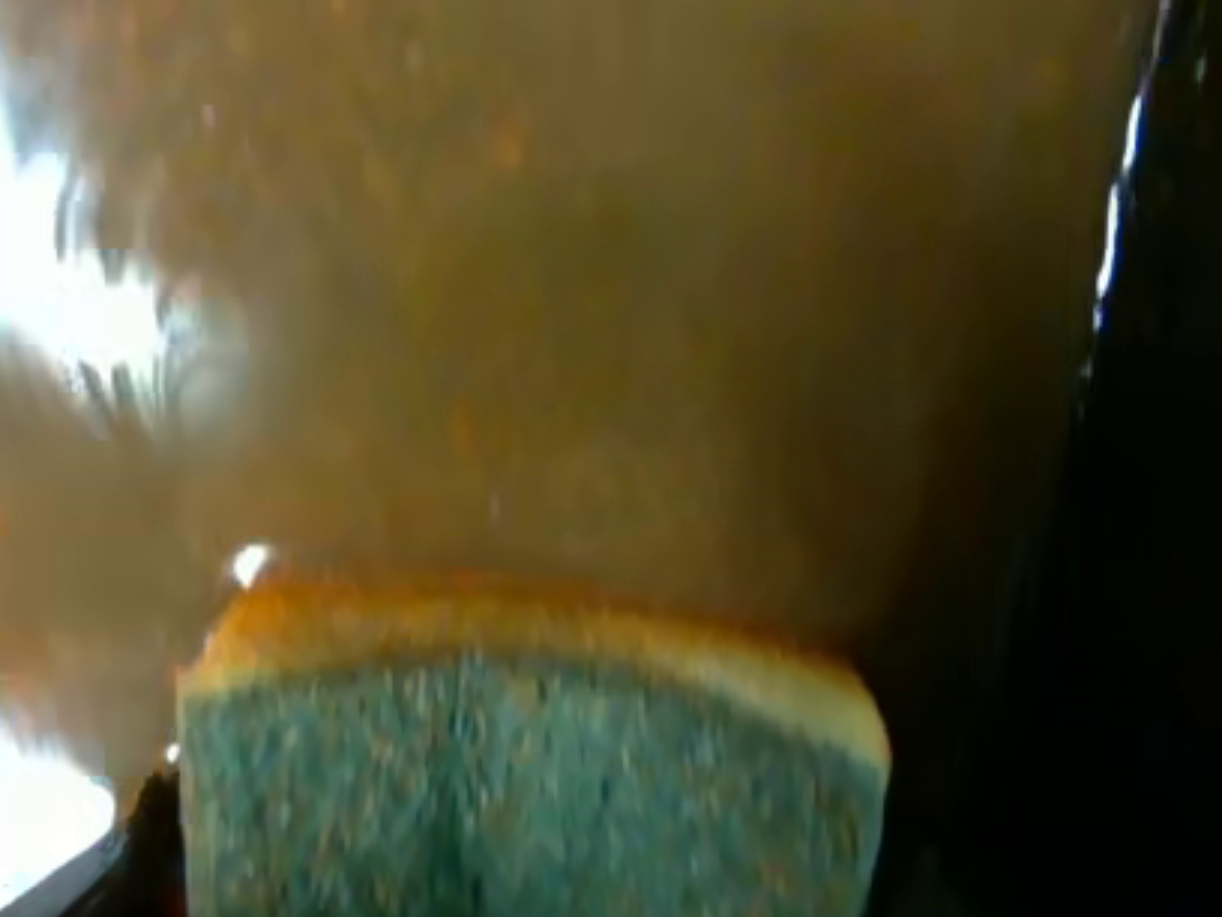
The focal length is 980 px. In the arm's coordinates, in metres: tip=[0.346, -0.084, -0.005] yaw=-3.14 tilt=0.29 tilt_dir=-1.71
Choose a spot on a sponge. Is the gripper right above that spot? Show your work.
Sponge: at (537, 831)
Spot straight below the gripper: (530, 847)
Error right in the picture ≈ 0.000 m
Error up in the picture ≈ 0.008 m
Picture right, in the arm's axes = (cos(yaw), sin(yaw)) = (cos(-3.14), sin(-3.14)) = (-1.000, -0.002)
Picture up, in the arm's axes = (-sin(yaw), cos(yaw)) = (0.002, -1.000)
Move = error right · picture right + error up · picture up = 0.000 · (-1.000, -0.002) + 0.008 · (0.002, -1.000) = (0.000, -0.008) m
Target = tip + move = (0.346, -0.084) + (0.000, -0.008) = (0.346, -0.092) m
Distance to move = √(0.000² + (-0.008)²) = 0.008 m
Lined up (within 0.02 m)? 0.008 < 0.02, so yes
